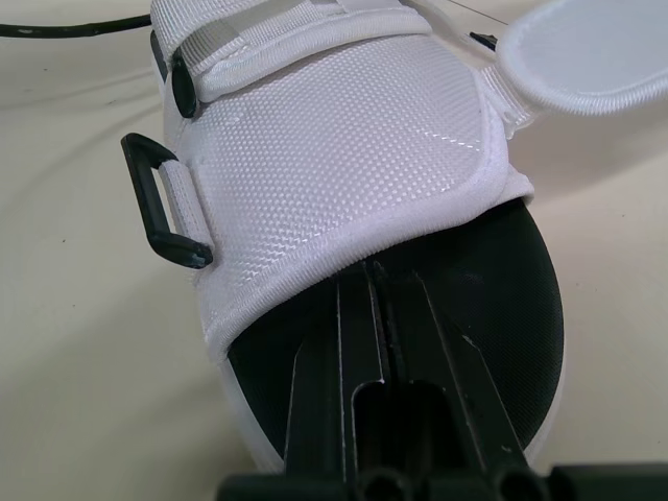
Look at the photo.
[request] Of the two, the spot at <392, 157> and the spot at <577, 17>, which one is farther back?
[reply] the spot at <577, 17>
[request] Camera distance of the spot at <590, 248>, in mm? No need to be exact.
[reply] 126 mm
[request] What depth does the camera see the spot at <542, 17> at, in mm? No need to be exact.
[reply] 111 mm
[request] From this vantage point, how far off is the spot at <208, 212>, in mm? No need to be exact.
[reply] 95 mm
[request] how far between the spot at <208, 212> and the spot at <542, 17>
Use mm. No need to be exact.
[reply] 104 mm
